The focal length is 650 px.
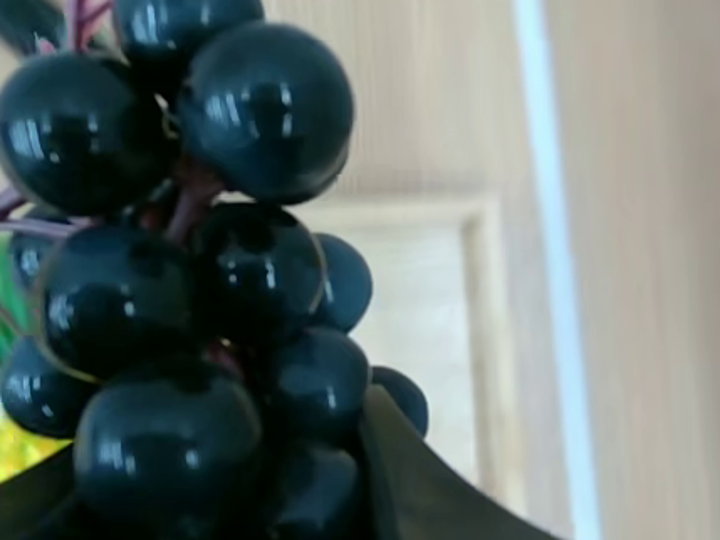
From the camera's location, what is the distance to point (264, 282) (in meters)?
0.092

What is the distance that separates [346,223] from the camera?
27.2 centimetres

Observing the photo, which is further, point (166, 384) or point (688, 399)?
point (688, 399)

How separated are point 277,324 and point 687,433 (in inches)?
11.11

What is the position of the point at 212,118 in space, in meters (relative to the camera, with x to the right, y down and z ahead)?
(-0.018, -0.019, 0.080)

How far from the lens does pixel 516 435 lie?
27.7 cm

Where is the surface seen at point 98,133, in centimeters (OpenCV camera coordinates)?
(-3.3, -1.7, 8.0)

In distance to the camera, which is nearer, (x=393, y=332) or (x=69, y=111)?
(x=69, y=111)

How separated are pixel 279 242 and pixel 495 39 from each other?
9.92 inches

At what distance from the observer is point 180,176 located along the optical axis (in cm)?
9.2

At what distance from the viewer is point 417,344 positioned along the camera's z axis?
11.37 inches

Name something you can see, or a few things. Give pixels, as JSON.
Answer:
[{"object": "grapes", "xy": [180, 262]}]

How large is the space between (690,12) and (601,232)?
123 mm

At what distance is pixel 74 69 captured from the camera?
8.1 cm

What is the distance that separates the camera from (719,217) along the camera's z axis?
32.0 cm

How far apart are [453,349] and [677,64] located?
0.598 ft

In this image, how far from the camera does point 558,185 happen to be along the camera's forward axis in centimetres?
31.0

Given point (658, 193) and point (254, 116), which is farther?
point (658, 193)
